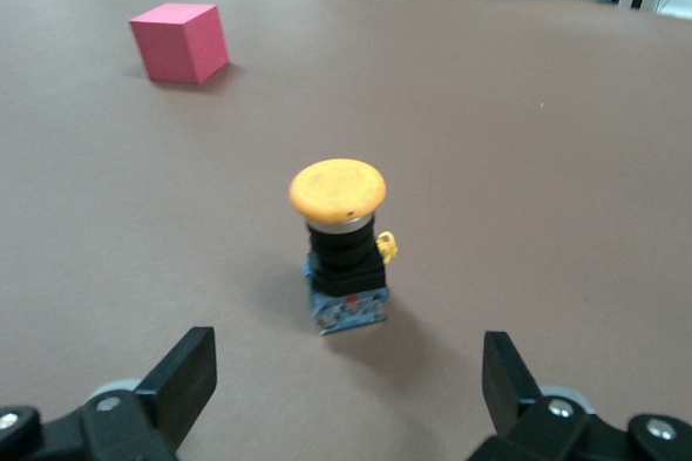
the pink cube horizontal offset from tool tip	17.2 cm to the left
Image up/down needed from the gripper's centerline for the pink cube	up
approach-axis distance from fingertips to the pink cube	26.3 cm
